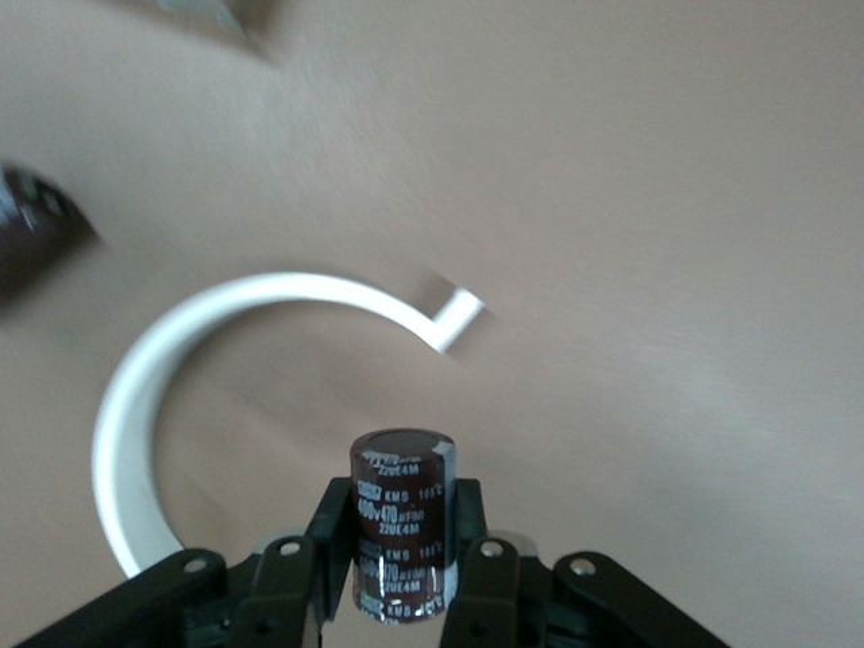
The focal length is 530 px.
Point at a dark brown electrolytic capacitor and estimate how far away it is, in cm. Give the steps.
Pixel: (400, 519)
Edge pixels: (402, 428), (404, 622)
Size in the image = sqrt((404 - 402)**2 + (622 - 428)**2) = 194 px
Actual size ~ 5.1 cm
Distance from the camera = focal length * actual size / size in the image = 530 * 5.1 / 194 = 13.9 cm
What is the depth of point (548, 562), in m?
0.23
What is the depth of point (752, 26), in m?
0.20
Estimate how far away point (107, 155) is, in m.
0.21
